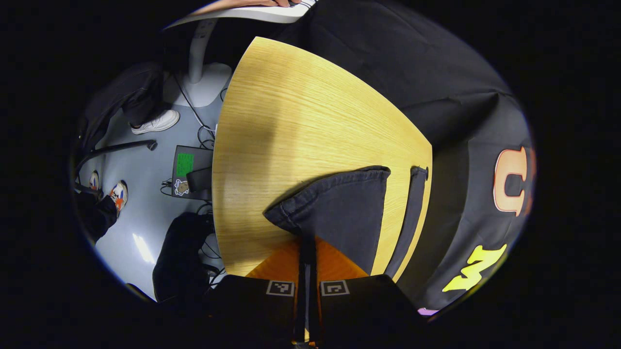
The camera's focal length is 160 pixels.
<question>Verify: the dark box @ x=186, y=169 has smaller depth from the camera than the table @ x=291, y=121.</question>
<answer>no</answer>
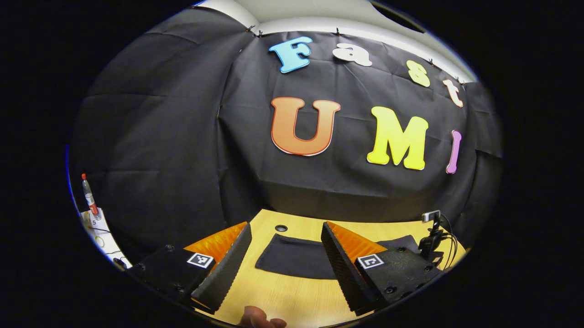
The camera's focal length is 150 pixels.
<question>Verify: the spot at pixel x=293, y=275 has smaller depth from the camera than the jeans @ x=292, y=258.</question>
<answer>yes</answer>
